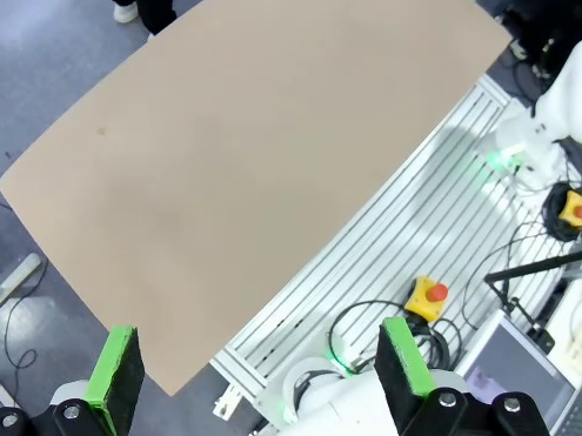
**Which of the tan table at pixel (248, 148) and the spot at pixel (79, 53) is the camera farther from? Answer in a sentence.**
Looking at the tan table at pixel (248, 148) and the spot at pixel (79, 53), the one further back is the spot at pixel (79, 53).

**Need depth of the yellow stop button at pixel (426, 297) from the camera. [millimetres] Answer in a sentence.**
The yellow stop button at pixel (426, 297) appears at a camera distance of 889 millimetres.

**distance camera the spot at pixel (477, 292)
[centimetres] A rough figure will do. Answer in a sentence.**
Measured from the camera, the spot at pixel (477, 292) is 97 centimetres away.

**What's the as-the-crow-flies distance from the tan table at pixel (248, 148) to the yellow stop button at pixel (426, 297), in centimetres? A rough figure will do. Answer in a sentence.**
From the tan table at pixel (248, 148) to the yellow stop button at pixel (426, 297) it is 49 centimetres.

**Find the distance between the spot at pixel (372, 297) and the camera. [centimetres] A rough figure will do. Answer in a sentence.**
Measured from the camera, the spot at pixel (372, 297) is 95 centimetres away.

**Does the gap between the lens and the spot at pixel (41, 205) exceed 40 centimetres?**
Yes.

